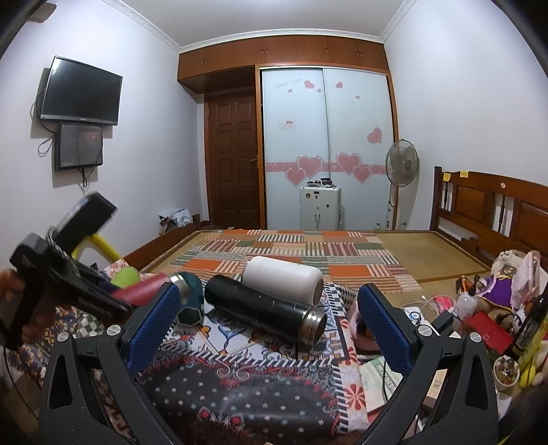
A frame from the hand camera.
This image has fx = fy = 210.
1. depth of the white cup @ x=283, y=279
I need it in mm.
I'd say 332 millimeters.
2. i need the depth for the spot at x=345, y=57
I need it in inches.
Depth: 65.7 inches.
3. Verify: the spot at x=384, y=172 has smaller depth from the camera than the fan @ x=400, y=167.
No
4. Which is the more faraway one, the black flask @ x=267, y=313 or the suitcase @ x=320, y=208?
The suitcase is the farther one.
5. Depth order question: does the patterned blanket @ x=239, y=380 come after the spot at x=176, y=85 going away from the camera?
No
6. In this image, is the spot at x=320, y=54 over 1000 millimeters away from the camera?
Yes
